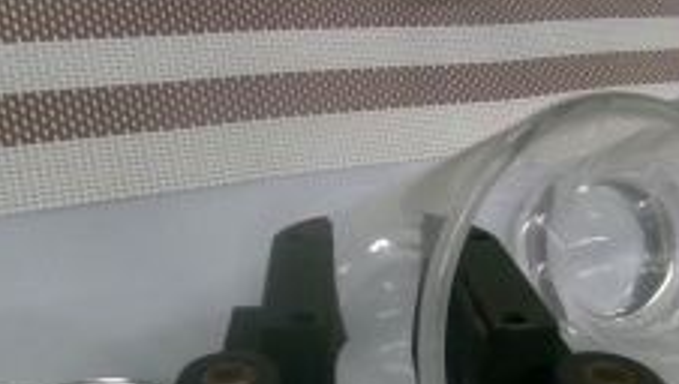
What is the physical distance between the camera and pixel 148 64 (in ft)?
0.50

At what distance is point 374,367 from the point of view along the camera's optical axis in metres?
0.16

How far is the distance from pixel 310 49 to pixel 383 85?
0.02 m

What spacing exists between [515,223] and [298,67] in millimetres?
75

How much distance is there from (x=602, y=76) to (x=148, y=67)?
0.14 metres

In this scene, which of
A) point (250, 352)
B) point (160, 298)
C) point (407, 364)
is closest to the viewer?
point (250, 352)

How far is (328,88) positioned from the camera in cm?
17.1

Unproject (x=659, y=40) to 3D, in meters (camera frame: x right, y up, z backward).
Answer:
(0.107, 0.051, -0.226)

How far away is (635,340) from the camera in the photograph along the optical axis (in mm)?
192

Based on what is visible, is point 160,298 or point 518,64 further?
point 518,64

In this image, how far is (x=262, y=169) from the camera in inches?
6.28

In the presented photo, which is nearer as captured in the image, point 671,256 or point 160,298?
point 160,298

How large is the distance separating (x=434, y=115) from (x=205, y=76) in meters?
0.06

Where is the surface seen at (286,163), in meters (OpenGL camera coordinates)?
(-0.013, 0.007, -0.163)

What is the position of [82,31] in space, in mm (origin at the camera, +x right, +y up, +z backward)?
(-58, 36, -147)

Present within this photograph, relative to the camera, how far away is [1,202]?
0.13 meters

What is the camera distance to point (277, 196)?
0.16 meters

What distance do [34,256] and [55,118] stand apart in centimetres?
3.1

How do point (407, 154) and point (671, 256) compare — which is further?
point (671, 256)

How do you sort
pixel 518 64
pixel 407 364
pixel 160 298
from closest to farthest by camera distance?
pixel 160 298
pixel 407 364
pixel 518 64

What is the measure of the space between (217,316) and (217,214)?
2.4 centimetres

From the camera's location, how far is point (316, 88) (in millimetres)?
169

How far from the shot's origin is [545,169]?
19.4 centimetres
